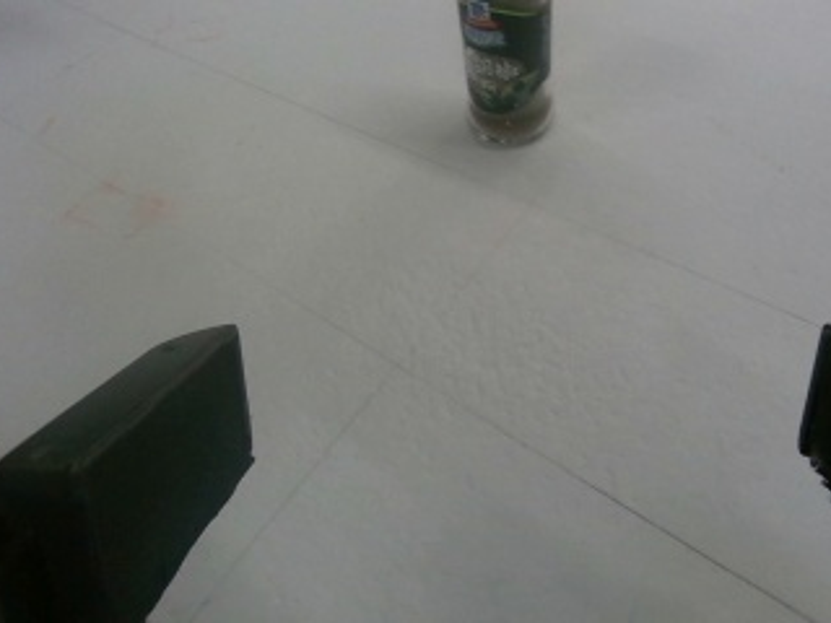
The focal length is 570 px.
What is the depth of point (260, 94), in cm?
30.6
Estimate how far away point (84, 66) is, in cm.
33.9
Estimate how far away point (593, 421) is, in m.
0.188
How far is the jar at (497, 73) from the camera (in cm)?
24.0
